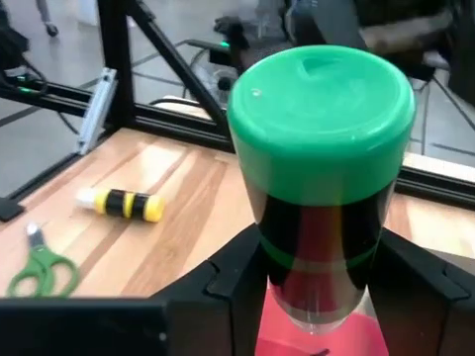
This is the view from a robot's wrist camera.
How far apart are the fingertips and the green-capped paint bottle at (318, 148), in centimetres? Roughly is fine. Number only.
6
